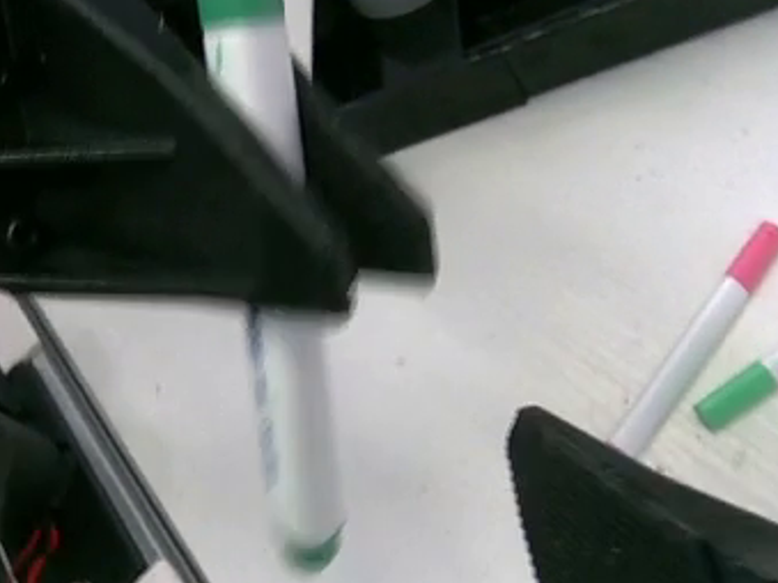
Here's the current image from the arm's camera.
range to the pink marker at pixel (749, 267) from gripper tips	30 centimeters
